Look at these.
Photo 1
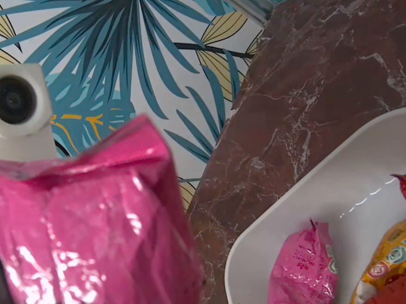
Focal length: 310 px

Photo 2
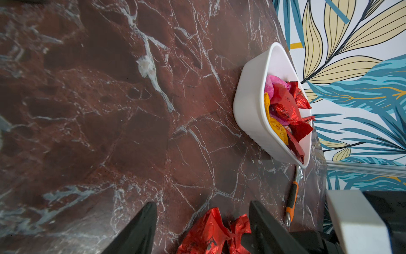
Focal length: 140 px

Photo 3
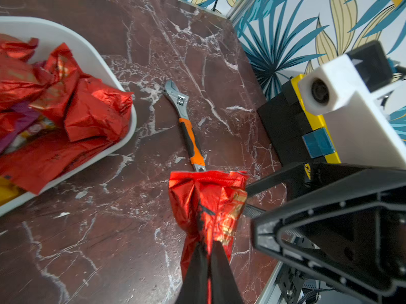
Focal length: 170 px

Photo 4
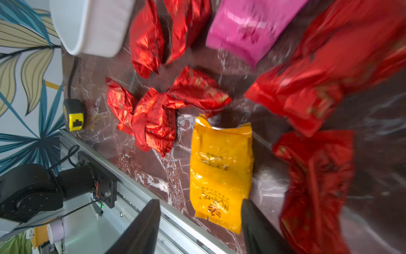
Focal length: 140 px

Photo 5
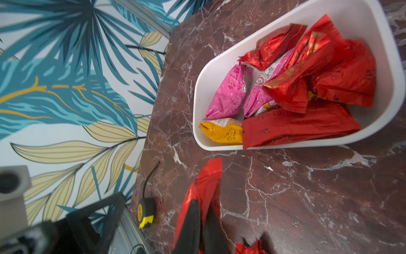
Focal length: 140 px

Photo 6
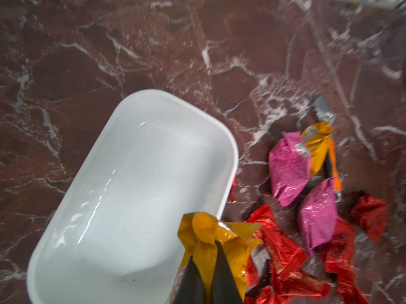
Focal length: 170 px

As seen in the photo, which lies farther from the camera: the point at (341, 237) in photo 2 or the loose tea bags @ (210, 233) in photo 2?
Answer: The loose tea bags @ (210, 233) in photo 2, it's more distant.
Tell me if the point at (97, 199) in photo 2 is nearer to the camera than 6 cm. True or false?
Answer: false
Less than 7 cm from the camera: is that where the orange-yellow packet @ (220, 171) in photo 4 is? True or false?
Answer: false
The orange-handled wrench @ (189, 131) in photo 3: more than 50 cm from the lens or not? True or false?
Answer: false
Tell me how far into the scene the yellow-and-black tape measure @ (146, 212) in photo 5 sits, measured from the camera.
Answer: The camera is 39.9 cm from the yellow-and-black tape measure @ (146, 212) in photo 5.
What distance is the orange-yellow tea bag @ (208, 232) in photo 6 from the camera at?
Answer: Roughly 8.9 cm from the viewpoint.
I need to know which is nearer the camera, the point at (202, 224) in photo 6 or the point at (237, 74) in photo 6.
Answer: The nearer one is the point at (202, 224) in photo 6.
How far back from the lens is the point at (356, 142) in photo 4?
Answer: 10.5 cm from the camera.
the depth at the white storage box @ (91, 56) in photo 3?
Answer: Around 23.0 cm.
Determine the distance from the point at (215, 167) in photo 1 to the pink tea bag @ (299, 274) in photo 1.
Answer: Looks like 30.7 cm.
